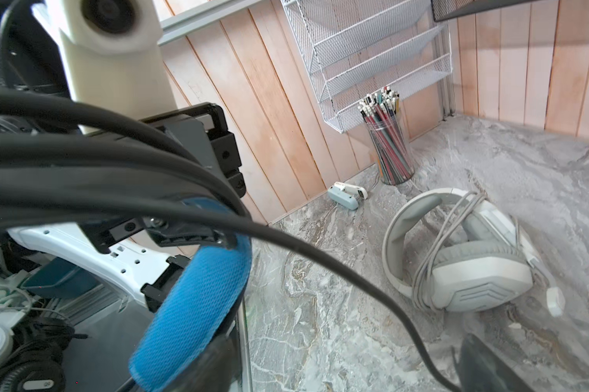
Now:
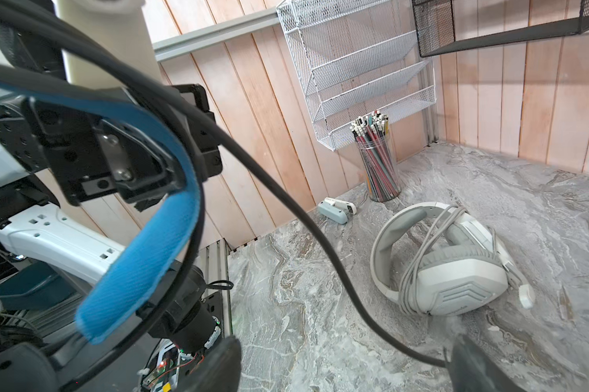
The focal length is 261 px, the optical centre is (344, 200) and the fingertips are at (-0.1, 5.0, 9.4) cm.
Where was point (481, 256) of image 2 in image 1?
[502, 253]
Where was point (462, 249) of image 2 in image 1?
[482, 245]
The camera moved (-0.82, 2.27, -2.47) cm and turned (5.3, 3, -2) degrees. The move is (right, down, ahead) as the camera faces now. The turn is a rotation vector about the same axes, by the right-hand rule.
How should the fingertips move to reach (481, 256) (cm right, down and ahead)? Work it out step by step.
Match in image 1: (502, 253)
Lens distortion: small
Without the rotation = (502, 253) rotated by (-5.3, -3, 2) degrees = (485, 282)
Shift in y = 282 - 256 = 26 px
Pixels from centre = 282 - 200 = 82 px
Depth = (focal length * move down - pixels from centre * move ahead) / shift = (261 * 2.27 - 82 * (-2.47)) / 26 = (592.47 - (-202.54)) / 26 = 795.01 / 26 = 30.6 cm
Right of the camera: about 16.2 cm
Down from the camera: about 6.1 cm
Offset = (right, down, depth) - fingertips = (16.2, 6.1, 30.6) - (-0.1, 5.0, 9.4) = (16.3, 1.1, 21.2) cm
Would the fingertips close on that exact spot? no
